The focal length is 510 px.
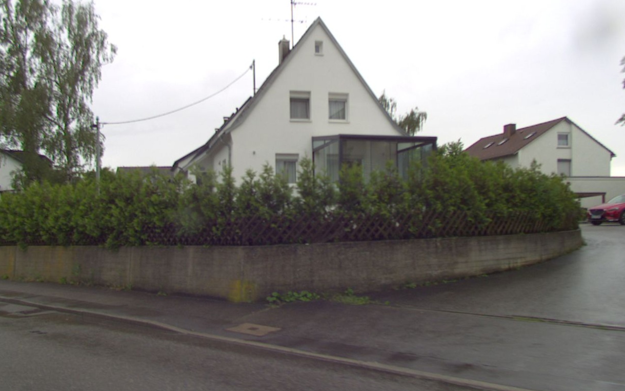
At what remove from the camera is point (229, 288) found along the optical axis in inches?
378

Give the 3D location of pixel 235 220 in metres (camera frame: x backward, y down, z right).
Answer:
(-10.01, 0.49, -1.52)

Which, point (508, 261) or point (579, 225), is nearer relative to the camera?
point (508, 261)

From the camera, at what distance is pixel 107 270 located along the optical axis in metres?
12.2

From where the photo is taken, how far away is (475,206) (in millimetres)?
12041

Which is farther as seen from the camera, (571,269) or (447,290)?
(571,269)

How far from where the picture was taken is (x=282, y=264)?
9700 mm

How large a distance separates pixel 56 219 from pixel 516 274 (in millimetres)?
11950

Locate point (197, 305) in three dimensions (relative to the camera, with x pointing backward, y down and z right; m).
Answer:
(-9.74, 2.09, -2.25)

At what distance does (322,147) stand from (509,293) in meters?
12.0

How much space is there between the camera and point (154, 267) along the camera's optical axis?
11.0m

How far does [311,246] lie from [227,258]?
65.6 inches

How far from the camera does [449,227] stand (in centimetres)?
1156

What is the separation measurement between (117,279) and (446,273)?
7567 mm

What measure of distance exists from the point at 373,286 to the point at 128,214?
5.94 m

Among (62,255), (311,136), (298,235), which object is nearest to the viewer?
(298,235)

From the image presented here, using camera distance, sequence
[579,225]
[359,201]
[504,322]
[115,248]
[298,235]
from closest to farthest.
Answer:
[504,322], [298,235], [359,201], [115,248], [579,225]

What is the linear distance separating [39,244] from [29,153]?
15.6 meters

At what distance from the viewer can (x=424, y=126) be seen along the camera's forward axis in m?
48.9

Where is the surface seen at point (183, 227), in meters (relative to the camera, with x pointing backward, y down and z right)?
(-10.28, 0.63, -2.64)

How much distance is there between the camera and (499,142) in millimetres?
54838

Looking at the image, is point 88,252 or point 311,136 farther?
point 311,136

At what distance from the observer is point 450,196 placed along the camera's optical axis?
11.8 metres
